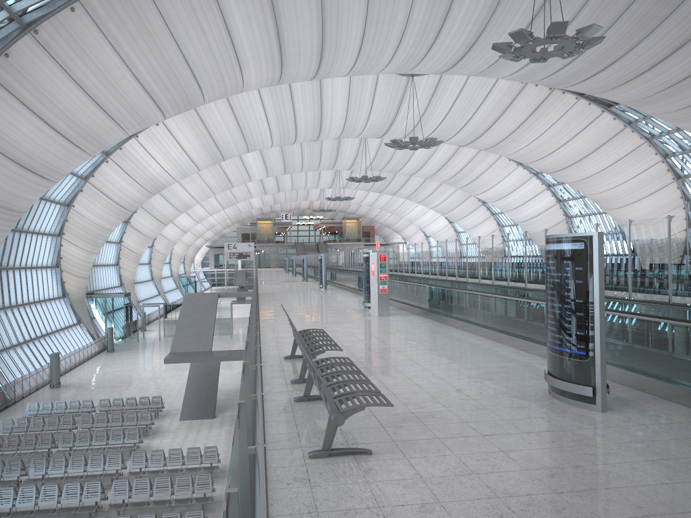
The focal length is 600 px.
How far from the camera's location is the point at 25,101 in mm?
23831

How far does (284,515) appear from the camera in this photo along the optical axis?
152 inches

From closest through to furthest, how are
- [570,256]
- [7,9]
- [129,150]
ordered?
[570,256]
[7,9]
[129,150]

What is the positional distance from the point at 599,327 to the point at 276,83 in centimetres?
2857

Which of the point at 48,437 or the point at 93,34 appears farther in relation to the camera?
the point at 93,34

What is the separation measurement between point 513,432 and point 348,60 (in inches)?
1062

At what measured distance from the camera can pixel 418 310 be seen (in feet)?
55.7

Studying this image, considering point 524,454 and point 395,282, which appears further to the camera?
point 395,282

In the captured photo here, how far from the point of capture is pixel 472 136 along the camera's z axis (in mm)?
49125

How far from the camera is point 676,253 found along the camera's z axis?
8853mm

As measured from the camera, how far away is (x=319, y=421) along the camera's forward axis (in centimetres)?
608

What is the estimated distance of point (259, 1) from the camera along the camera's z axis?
24.2 m

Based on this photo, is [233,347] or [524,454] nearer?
[524,454]

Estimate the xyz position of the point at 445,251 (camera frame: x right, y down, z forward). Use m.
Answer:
(3.29, -0.23, 19.65)

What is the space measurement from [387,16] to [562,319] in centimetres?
2294

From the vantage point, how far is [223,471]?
18.9m

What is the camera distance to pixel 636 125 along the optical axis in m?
44.9

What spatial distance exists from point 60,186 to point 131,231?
2325cm

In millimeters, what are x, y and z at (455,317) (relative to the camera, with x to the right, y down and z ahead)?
(2606, 1379, 14134)

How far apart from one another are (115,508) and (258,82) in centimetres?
2179

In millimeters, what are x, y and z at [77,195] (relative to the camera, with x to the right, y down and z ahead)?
(-18499, -4362, 41374)

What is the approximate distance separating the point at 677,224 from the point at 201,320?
72.5 feet

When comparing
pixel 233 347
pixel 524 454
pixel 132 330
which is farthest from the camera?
pixel 132 330
